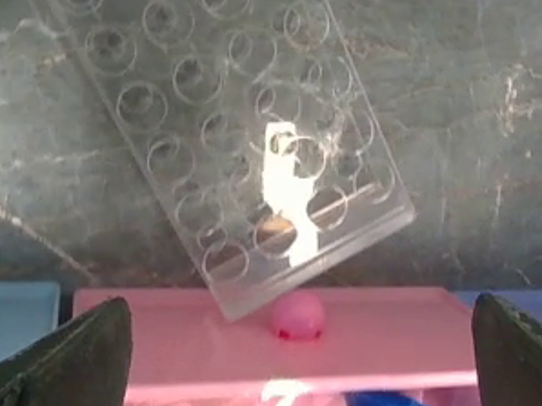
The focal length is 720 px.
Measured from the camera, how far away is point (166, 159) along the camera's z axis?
0.739 feet

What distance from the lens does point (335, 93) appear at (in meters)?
0.232

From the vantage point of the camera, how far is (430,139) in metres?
0.279

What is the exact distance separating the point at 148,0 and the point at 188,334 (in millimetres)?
103

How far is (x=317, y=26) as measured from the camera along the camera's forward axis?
0.747 feet

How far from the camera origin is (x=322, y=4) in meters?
0.229

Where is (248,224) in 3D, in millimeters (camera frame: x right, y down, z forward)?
(-7, 7, 237)

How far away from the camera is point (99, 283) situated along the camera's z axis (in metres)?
0.262

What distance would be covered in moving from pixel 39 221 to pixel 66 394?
5.89 inches

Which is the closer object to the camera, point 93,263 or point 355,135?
point 355,135

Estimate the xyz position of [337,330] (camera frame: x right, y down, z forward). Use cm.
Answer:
(2.3, 4.4, 24.4)

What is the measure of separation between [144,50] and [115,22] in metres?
0.011

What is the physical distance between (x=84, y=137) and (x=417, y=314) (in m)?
0.136

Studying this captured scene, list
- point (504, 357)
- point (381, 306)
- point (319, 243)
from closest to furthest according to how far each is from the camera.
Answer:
point (504, 357), point (319, 243), point (381, 306)

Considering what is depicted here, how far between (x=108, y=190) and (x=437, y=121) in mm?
127

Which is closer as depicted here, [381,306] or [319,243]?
[319,243]

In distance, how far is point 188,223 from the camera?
232 millimetres

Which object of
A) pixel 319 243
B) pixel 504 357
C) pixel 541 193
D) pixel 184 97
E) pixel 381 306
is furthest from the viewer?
pixel 541 193

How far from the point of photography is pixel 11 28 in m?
0.233

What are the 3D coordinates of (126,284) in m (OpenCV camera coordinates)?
(-0.053, 0.030, 0.265)

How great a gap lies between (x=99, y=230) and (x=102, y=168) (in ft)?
0.074

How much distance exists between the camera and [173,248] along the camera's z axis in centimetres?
26.5

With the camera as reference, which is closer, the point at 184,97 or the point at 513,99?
the point at 184,97
